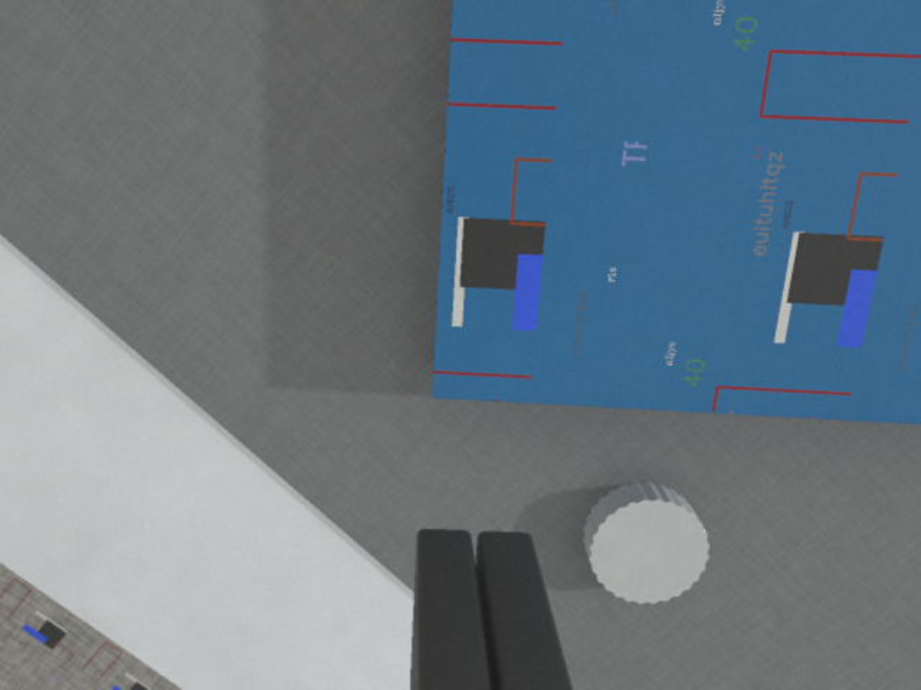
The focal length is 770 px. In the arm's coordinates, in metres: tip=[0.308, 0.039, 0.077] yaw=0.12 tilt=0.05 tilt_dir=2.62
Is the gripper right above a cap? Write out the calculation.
Cap: pixel (645, 542)
Spot straight below the gripper: (456, 353)
Error right in the picture ≈ 0.064 m
Error up in the picture ≈ -0.063 m
Picture right, in the arm's axes = (cos(yaw), sin(yaw)) = (cos(0.12), sin(0.12)) = (0.993, 0.120)
Picture up, in the arm's axes = (-sin(yaw), cos(yaw)) = (-0.120, 0.993)
Move = error right × picture right + error up × picture up = 0.064 × (0.993, 0.120) + (-0.063) × (-0.120, 0.993) = (0.071, -0.055) m
Target = tip + move = (0.308, 0.039) + (0.071, -0.055) = (0.379, -0.016) m
Length of the move = √(0.071² + (-0.055)²) = 0.090 m
Lined up (within 0.02 m)? 0.090 ≥ 0.02, so no
